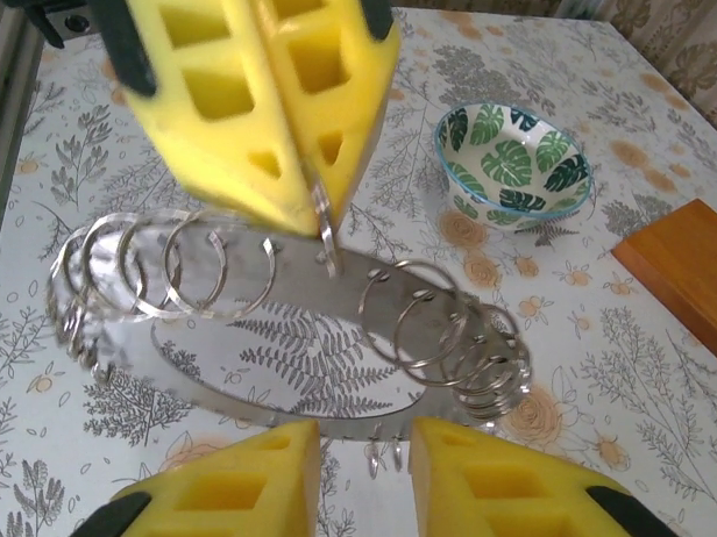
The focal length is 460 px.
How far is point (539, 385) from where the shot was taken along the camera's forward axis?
0.294 m

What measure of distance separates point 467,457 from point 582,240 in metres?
0.356

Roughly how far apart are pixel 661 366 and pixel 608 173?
0.670 feet

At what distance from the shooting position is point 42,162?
1.075ft

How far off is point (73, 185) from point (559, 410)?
36.3 centimetres

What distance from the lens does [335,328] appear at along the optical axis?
29.2 cm

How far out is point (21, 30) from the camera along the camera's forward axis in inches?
16.34

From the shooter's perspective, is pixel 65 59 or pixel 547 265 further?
pixel 65 59

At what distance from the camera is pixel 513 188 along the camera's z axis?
38.4 centimetres

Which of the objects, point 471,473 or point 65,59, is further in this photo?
point 65,59

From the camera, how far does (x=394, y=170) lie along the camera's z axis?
15.26 inches

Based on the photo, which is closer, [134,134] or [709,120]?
[134,134]

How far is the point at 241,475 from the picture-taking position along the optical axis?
2.76 inches

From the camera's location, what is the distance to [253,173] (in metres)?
0.081

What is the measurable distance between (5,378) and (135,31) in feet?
0.801

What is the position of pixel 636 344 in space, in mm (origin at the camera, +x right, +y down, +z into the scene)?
(201, 55, 326)

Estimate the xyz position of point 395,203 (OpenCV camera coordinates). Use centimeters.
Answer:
(2.9, -5.2, 36.5)

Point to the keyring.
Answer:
(378, 278)
